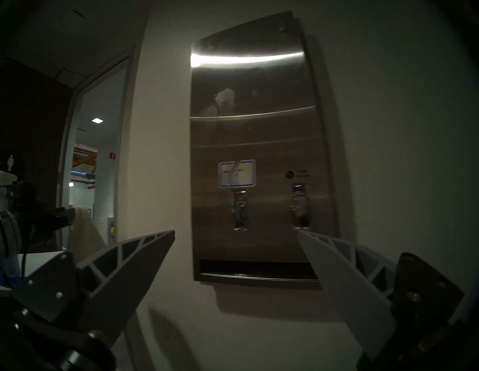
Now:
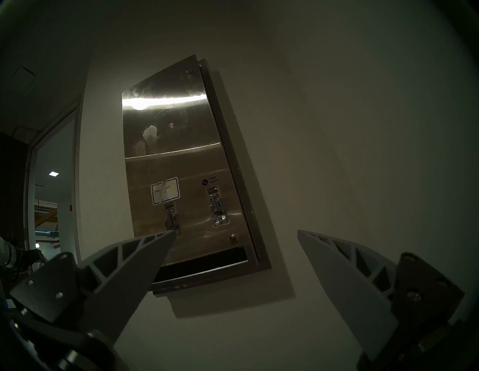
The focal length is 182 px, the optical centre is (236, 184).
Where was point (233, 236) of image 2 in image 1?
hidden
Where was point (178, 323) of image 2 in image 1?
[221, 317]
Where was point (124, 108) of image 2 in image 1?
[194, 63]
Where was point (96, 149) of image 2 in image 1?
[154, 106]
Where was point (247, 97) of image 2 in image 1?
[353, 76]
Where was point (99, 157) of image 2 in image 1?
[157, 116]
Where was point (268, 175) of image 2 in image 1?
[368, 182]
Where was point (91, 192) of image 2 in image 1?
[143, 154]
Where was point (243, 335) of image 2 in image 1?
[291, 346]
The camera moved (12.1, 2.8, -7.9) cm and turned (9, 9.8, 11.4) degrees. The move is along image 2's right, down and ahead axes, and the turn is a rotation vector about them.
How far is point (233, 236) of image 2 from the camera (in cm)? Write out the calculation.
Same point in image 1: hidden, so can't triangulate
Depth by eye ≈ 40.9 cm
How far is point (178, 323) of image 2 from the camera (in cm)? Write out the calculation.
Same point in image 1: (221, 317)
Lens distortion: too large to triangulate
Depth by eye ≈ 43.0 cm
